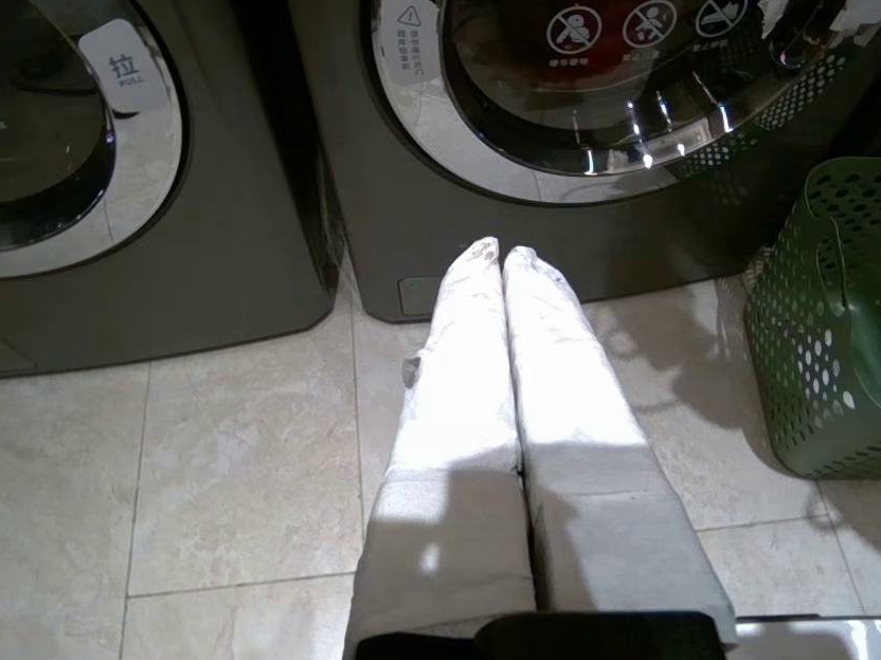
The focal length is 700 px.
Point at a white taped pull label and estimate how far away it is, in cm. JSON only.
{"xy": [114, 50], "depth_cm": 62.8}
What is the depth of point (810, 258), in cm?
85.3
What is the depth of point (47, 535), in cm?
101.2
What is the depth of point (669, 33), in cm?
69.3
